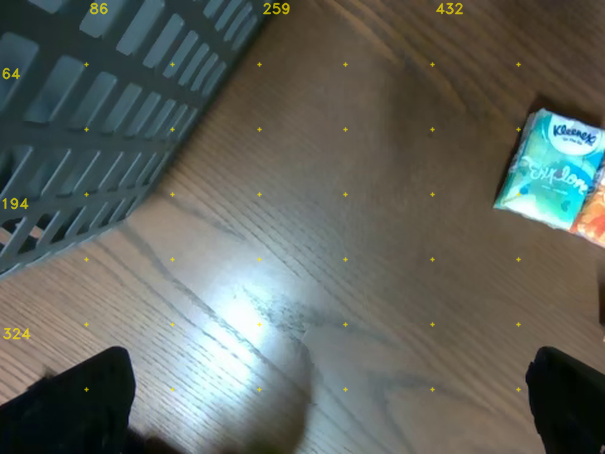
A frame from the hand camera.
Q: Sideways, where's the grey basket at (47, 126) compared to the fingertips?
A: left 4.2 in
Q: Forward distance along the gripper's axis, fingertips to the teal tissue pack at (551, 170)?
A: 7.9 in
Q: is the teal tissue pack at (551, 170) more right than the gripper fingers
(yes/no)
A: yes
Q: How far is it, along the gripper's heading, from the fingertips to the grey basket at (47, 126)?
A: 3.4 in
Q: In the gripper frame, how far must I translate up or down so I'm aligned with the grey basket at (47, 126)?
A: up 1.5 in
